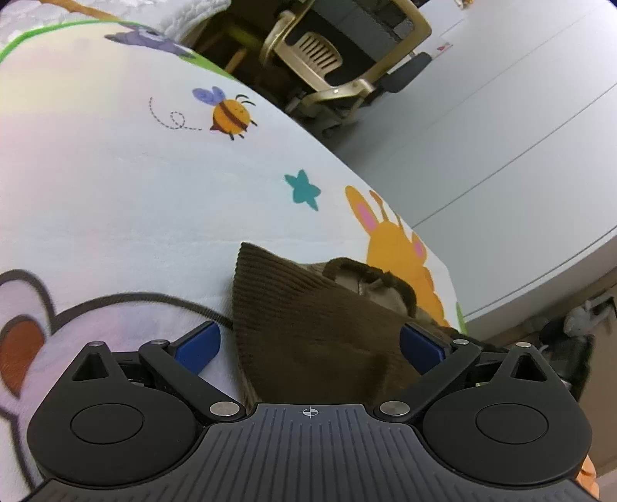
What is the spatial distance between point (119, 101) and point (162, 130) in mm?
47

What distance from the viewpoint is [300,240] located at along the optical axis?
23.6cm

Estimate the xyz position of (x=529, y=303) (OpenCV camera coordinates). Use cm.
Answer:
(70.5, 15.3, 71.3)

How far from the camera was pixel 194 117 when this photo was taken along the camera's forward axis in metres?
0.21

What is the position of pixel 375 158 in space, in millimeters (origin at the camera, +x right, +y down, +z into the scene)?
(299, -432, 1225)

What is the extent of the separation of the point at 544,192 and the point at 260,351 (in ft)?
2.88

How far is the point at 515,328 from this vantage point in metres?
1.00

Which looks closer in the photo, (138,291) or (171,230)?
(138,291)

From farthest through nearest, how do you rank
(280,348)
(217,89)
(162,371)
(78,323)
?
(217,89)
(280,348)
(78,323)
(162,371)

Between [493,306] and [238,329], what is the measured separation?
77.1cm

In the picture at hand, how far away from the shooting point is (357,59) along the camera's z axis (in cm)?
90.2

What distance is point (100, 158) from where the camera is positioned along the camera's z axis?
13.7cm

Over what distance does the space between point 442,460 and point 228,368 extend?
0.12 meters

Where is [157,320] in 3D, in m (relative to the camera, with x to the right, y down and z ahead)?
(-0.076, 0.033, 0.128)

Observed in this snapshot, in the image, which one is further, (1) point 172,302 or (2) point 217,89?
(2) point 217,89

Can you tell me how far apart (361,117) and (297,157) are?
50.99 inches

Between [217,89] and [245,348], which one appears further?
[217,89]

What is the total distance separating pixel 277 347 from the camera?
149 millimetres

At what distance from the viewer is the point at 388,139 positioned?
1.19m

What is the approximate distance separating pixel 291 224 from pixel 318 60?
3.054 ft

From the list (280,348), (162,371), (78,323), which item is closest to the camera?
(162,371)

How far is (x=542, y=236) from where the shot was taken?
59.8 cm

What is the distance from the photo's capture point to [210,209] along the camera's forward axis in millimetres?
184
